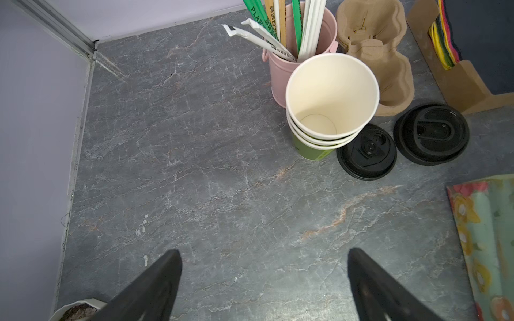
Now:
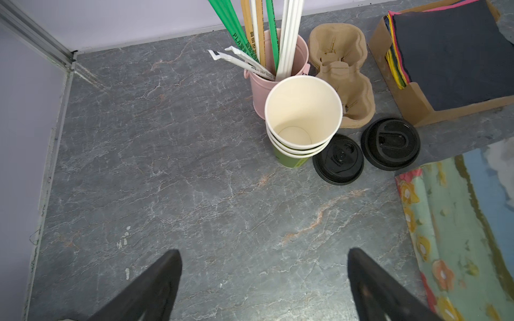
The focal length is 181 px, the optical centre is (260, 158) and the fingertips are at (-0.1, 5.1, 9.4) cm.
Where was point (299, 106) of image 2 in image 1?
[325, 89]
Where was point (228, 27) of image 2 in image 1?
[246, 1]
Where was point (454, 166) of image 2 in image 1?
out of view
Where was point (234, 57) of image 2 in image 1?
[251, 33]
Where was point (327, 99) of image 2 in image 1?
[359, 81]
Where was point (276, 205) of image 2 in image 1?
[295, 200]
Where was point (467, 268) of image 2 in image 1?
out of view
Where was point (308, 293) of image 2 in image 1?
[328, 295]
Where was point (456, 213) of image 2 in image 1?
out of view
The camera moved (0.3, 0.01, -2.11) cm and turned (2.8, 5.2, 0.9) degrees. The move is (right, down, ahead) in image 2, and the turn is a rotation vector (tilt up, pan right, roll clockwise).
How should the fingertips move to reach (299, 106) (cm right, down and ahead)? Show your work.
In image 1: (325, 89)
Lens distortion: small
Corrected for the turn = (325, 89) rotated by (-2.8, -5.2, -0.9) degrees = (305, 100)
Shift in x = 305 - 299 = 6 px, too small to triangulate
Depth by eye ≈ 25.6 cm
Right of the camera ≈ 5.6 cm
Down from the camera ≈ -6.9 cm
Offset = (right, down, depth) - fingertips = (5.6, -6.9, 25.6) - (-0.1, 5.1, 9.4) = (5.7, -12.0, 16.2) cm
Would closing now pinch that exact spot? no
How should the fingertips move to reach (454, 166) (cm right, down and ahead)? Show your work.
In image 1: out of view, so can't triangulate
Depth by eye ≈ 21.4 cm
Right of the camera = (x - centre x) * depth / focal length = (454 - 260) * 21.4 / 181 = 22.9 cm
Down from the camera = (y - centre y) * depth / focal length = (166 - 158) * 21.4 / 181 = 0.9 cm
Offset = (right, down, depth) - fingertips = (22.9, 0.9, 21.4) - (-0.1, 5.1, 9.4) = (23.0, -4.2, 12.0) cm
Would closing now pinch that exact spot? no
